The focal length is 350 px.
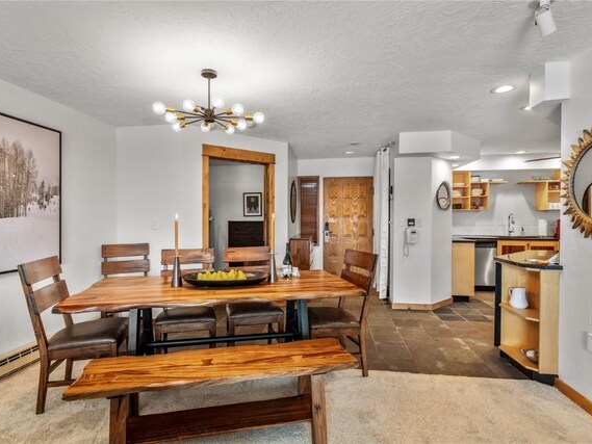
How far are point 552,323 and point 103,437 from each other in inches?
120

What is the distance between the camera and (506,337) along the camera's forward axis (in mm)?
3136

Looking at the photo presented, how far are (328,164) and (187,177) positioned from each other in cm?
303

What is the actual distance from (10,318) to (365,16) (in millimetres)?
3362

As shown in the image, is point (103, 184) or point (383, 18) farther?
point (103, 184)

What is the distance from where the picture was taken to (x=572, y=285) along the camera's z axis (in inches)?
96.4

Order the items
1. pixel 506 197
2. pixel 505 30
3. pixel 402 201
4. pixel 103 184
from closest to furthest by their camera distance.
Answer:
pixel 505 30, pixel 103 184, pixel 402 201, pixel 506 197

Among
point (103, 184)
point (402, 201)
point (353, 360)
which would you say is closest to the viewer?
point (353, 360)

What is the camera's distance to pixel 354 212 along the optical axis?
6401mm

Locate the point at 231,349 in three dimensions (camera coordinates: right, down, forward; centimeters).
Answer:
(-34, 68, 183)

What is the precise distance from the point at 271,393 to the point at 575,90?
293 cm

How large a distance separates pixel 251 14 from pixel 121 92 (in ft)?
5.52

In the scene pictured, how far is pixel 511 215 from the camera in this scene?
6362 millimetres

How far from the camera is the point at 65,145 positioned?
334 centimetres

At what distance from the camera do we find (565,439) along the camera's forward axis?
6.43 feet

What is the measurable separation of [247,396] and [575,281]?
235 cm

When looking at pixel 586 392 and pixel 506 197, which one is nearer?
pixel 586 392

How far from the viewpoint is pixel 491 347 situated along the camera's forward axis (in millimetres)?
3328

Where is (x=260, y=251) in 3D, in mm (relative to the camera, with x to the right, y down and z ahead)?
(-315, 257, 3065)

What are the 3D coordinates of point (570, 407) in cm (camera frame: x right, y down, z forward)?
(176, 119, 230)

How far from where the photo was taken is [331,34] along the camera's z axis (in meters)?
2.07

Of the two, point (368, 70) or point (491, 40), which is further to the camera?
point (368, 70)

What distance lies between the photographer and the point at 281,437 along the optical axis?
6.38 ft
